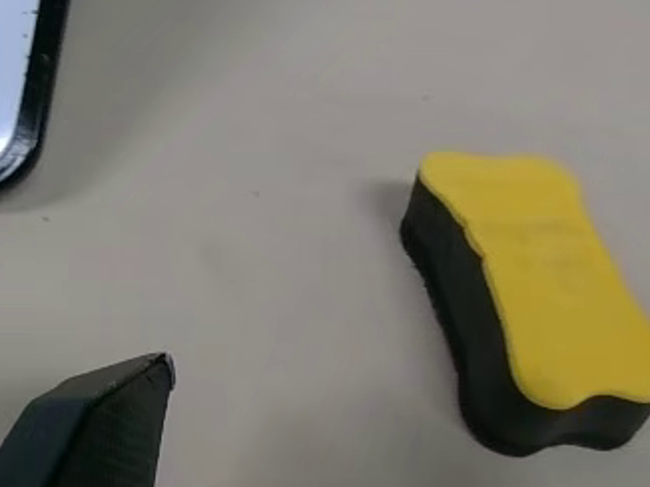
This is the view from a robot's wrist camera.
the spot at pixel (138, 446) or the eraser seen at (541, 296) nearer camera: The spot at pixel (138, 446).
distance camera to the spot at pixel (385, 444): 0.146 metres.
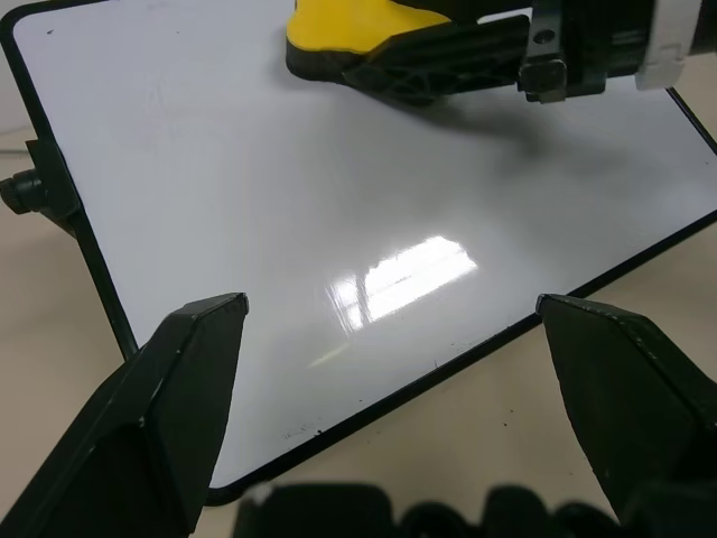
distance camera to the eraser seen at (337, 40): 0.174 metres.
